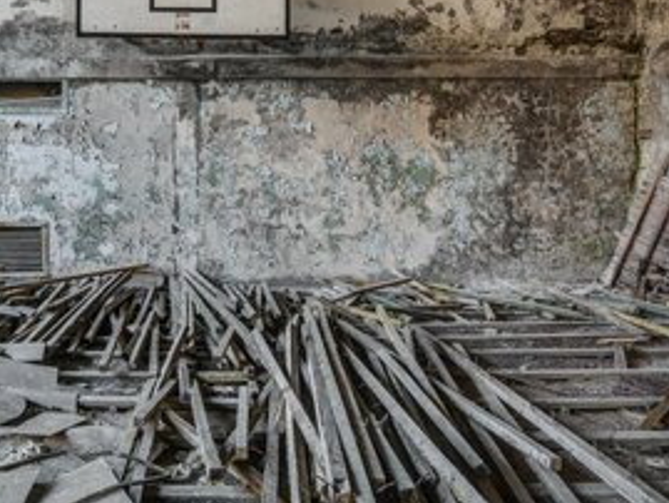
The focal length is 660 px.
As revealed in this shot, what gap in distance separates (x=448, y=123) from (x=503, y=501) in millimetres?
5222

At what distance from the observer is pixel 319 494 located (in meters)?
2.43

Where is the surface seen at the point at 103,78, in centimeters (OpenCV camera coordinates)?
(-238, -179, 641)

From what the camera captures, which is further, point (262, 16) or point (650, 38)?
point (650, 38)

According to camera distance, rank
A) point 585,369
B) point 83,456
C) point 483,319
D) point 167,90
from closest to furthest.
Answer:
1. point 83,456
2. point 585,369
3. point 483,319
4. point 167,90

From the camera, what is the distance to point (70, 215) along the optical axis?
21.3ft

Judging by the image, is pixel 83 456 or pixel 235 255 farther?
pixel 235 255

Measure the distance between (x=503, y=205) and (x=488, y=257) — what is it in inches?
22.5

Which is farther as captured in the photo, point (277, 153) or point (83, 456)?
point (277, 153)

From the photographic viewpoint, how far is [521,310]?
5.99 m

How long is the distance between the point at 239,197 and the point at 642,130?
431 centimetres

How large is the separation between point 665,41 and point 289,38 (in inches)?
148

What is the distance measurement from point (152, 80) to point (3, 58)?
5.20 ft

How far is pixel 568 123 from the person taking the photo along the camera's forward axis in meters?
7.67

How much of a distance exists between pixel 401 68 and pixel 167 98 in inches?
97.2

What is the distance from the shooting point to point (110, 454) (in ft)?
9.07

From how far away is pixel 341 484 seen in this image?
2377 millimetres

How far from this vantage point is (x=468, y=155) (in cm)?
739

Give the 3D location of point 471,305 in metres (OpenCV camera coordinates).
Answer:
(1.05, 0.41, 5.93)

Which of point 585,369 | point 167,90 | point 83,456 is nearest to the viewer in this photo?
point 83,456

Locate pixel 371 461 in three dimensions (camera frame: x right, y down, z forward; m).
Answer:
(0.11, 0.76, 2.60)

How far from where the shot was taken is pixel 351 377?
3724 millimetres

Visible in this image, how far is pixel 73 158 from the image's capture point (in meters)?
6.43
